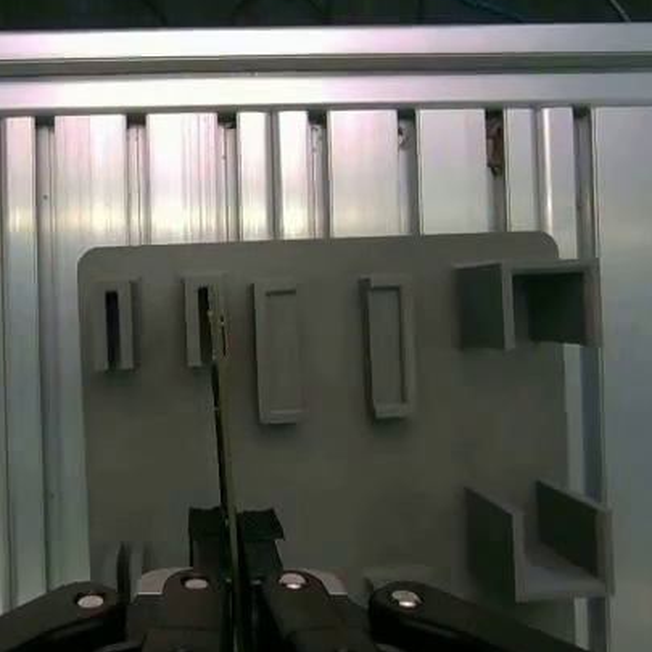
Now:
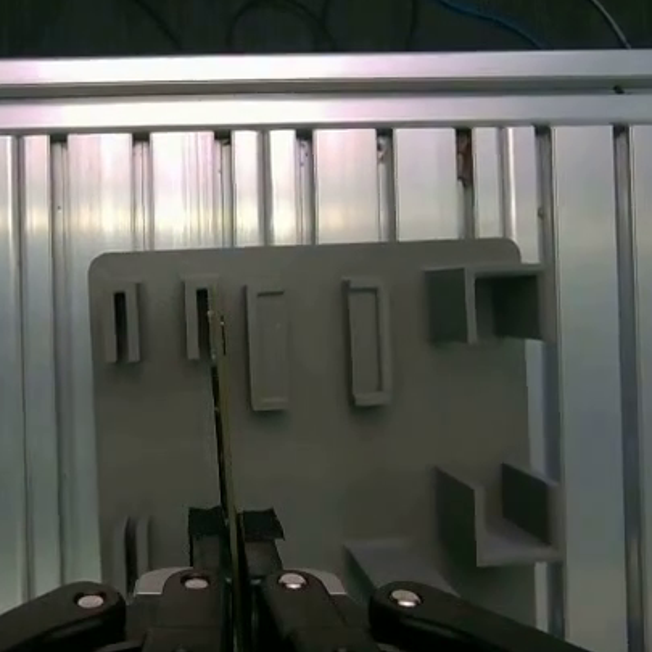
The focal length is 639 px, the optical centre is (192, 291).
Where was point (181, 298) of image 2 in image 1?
[180, 297]
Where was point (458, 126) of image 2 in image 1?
[488, 107]
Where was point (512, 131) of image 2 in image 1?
[548, 113]
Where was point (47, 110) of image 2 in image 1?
[32, 89]
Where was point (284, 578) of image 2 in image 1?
on the gripper
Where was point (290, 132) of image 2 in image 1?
[302, 114]
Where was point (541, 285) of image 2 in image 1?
[587, 284]
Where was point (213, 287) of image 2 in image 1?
[215, 285]
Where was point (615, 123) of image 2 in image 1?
out of view
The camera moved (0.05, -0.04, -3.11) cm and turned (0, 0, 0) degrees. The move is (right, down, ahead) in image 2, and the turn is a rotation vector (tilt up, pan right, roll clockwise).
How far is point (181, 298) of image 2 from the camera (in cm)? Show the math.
Match in image 1: (180, 297)
Lens distortion: small
With the camera's turn undone = (180, 297) rotated by (0, 0, 0) degrees = (180, 297)
Shift in x = 180 - 181 = -1 px, too small to triangulate
Depth ≈ 29.8 cm
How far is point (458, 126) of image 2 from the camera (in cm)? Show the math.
Match in image 1: (488, 107)
Lens distortion: small
With the camera's turn undone = (488, 107) rotated by (0, 0, 0) degrees = (488, 107)
Shift in x = 488 - 458 = 30 px
Pixels from centre = 488 - 192 = 296 px
Depth = (focal length × move right - pixels from centre × move ahead) / shift = (639 × 0.05 - 296 × (-3.11)) / 30 = (31.95 - (-920.56)) / 30 = 952.51 / 30 = 31.8 cm
